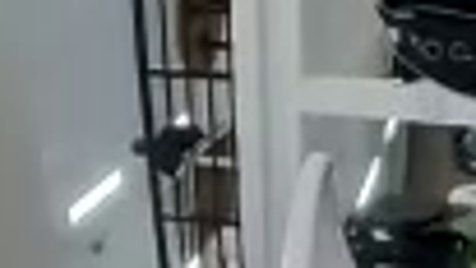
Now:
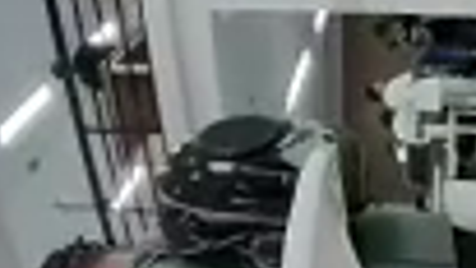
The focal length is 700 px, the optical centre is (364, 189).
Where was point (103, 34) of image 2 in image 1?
[192, 124]
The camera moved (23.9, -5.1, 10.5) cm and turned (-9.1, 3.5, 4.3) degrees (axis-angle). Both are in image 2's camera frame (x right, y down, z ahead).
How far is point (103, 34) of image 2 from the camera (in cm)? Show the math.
Same point in image 1: (192, 124)
Lens distortion: too large to triangulate
Depth by eye ≈ 533.5 cm
